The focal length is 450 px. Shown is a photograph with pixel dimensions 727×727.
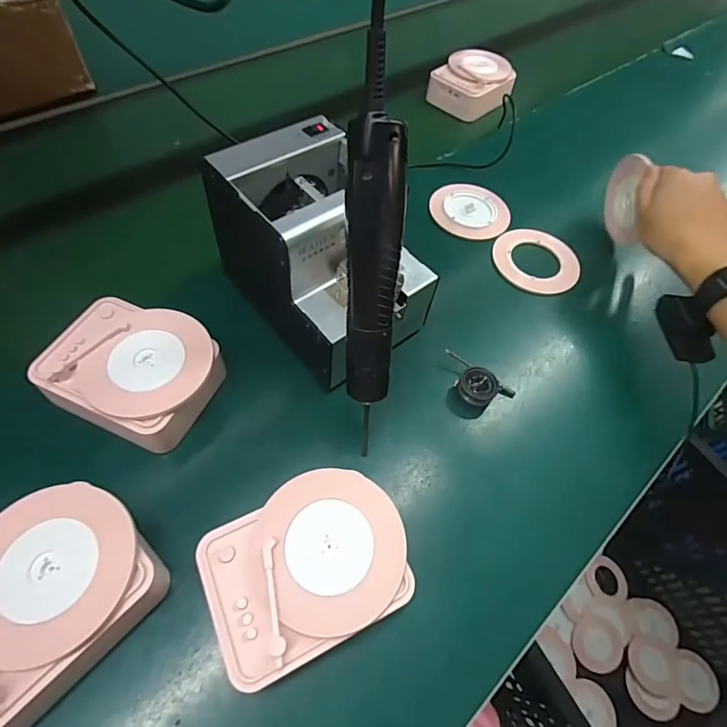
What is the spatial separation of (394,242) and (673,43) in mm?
957

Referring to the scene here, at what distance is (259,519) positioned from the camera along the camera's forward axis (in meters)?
0.32

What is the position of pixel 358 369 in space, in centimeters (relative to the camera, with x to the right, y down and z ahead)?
(-0.4, 0.3, 34.6)

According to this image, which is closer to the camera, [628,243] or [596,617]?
[628,243]

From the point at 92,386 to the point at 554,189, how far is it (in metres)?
1.09

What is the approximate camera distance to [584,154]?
1.03 m

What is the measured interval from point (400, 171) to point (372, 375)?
145 mm

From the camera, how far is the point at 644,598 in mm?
994

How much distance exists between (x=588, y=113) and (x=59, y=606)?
119.6 centimetres

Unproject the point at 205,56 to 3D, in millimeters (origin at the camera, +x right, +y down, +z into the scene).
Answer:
(-375, -731, 1040)

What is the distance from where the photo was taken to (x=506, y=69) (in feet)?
2.31

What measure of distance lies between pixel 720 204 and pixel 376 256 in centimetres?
34.9

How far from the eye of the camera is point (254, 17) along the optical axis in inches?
42.52

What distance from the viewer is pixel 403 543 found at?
31.8 centimetres

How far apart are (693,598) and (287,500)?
0.99m

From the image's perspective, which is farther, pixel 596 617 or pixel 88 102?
pixel 596 617

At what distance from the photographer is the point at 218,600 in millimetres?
298

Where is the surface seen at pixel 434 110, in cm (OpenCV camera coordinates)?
(11.4, -40.7, 70.8)

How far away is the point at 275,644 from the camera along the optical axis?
27.6 cm

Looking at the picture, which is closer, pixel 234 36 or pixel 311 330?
pixel 311 330

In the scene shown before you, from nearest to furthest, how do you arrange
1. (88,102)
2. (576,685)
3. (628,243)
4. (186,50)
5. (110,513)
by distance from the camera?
(110,513)
(628,243)
(88,102)
(576,685)
(186,50)

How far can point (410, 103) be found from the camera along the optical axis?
27.79 inches

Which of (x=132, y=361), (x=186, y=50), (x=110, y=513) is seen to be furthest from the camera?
(x=186, y=50)
